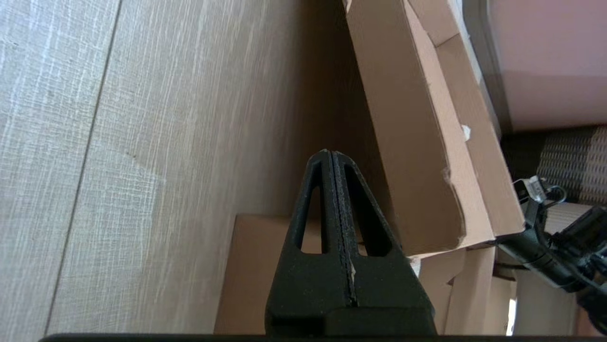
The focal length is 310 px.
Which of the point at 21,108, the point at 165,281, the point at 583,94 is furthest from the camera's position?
the point at 583,94

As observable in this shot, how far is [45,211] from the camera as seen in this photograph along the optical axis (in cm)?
15.6

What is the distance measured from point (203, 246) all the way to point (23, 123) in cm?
12.2

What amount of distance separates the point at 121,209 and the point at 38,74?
0.079 m

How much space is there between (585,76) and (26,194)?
37.61 inches

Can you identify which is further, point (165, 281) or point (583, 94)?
point (583, 94)

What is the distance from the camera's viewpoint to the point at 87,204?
169 millimetres

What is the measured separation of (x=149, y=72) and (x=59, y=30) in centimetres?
4.7

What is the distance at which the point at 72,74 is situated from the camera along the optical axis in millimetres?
163

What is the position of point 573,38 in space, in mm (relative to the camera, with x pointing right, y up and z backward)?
(517, 261, -587)

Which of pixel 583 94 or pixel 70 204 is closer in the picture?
pixel 70 204

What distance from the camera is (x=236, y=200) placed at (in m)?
0.242

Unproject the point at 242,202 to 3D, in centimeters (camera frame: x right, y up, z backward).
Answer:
(-4.9, -2.2, -24.6)

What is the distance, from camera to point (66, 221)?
0.162 m

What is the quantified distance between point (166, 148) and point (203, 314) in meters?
0.119

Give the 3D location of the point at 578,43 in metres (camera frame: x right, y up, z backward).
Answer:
(0.535, 0.255, -0.596)

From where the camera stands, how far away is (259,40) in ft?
0.839

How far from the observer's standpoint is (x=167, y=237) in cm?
20.2

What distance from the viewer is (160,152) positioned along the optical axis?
19.9 centimetres

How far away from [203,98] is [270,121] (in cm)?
6.6

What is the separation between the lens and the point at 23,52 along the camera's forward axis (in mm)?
147

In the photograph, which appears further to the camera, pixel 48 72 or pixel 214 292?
pixel 214 292

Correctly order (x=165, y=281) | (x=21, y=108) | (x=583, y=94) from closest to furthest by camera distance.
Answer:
1. (x=21, y=108)
2. (x=165, y=281)
3. (x=583, y=94)
